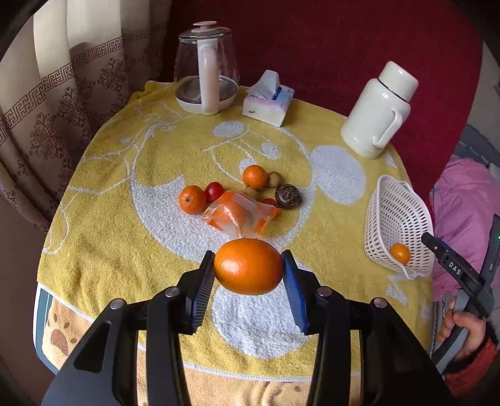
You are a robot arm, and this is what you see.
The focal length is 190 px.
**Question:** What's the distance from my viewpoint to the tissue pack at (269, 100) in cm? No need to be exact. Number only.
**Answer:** 36

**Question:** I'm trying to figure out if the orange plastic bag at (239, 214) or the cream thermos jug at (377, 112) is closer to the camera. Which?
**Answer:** orange plastic bag

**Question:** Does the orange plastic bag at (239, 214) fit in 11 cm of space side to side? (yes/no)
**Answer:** yes

